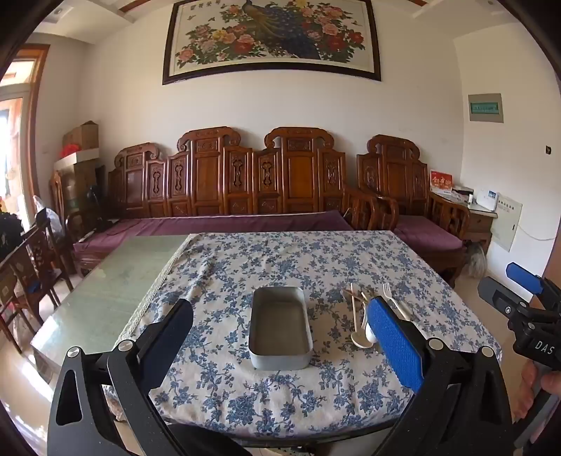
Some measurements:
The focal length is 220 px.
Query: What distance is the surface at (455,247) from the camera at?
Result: Somewhere near 107.3 cm.
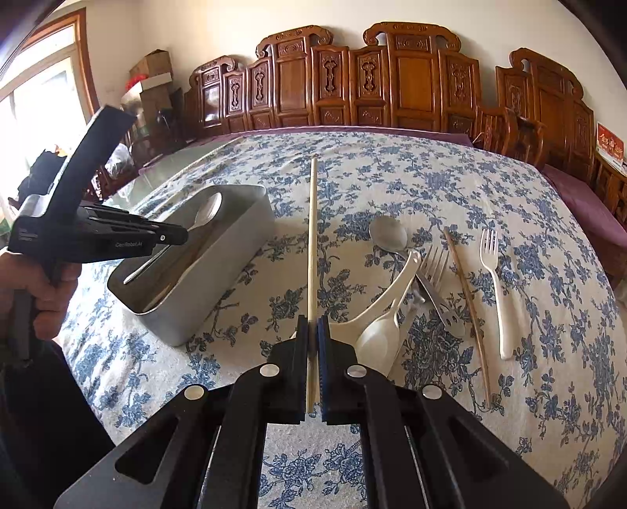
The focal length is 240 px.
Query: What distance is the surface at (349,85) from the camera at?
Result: Somewhere near 103.3 cm.
